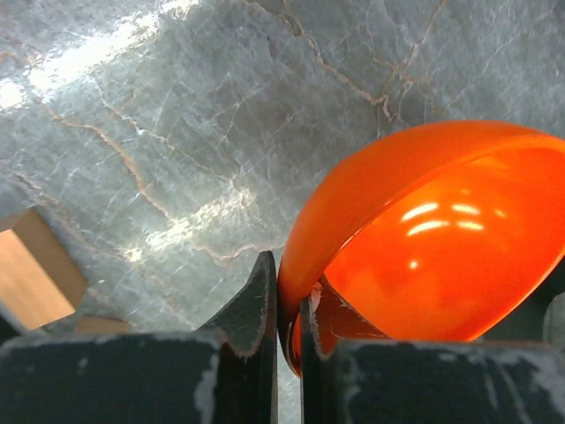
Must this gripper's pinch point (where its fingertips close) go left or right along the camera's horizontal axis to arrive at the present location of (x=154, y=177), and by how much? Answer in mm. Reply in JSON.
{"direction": "left", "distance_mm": 67}

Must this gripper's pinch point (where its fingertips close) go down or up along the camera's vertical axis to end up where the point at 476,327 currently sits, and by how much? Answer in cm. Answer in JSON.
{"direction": "down", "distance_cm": 3.0}

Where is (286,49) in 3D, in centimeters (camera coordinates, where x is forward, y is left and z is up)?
(17.9, -0.2, 7.7)

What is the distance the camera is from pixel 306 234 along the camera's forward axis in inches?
4.10

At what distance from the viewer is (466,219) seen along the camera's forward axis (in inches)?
6.20

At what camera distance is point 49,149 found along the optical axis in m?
0.178

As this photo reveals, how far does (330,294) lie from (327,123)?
12.0 cm

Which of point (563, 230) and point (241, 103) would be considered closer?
point (563, 230)

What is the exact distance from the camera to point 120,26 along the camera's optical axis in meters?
0.163

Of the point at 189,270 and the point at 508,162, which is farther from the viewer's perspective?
the point at 189,270

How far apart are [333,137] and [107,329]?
0.163 meters

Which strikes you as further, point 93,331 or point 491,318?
point 93,331

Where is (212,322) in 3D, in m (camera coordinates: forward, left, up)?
(0.084, 0.015, -0.024)

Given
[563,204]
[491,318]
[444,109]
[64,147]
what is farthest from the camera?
[444,109]

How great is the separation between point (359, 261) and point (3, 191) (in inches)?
6.56

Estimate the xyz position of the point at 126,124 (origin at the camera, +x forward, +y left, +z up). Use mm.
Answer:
(179, 72, 40)

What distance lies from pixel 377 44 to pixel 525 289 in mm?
130

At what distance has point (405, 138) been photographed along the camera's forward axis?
107 millimetres

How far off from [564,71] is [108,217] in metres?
0.263

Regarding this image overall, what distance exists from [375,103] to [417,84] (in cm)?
2.5

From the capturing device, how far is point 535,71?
8.17 inches

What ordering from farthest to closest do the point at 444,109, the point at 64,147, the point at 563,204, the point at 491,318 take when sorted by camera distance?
the point at 444,109
the point at 64,147
the point at 491,318
the point at 563,204

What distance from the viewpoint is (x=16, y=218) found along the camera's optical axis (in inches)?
6.96

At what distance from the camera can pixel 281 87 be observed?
18.6cm

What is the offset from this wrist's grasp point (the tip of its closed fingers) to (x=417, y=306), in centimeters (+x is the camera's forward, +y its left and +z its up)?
(1.7, -5.6, -2.2)

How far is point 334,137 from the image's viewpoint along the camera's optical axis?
201 millimetres

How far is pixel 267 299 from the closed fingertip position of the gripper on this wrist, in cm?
5.5
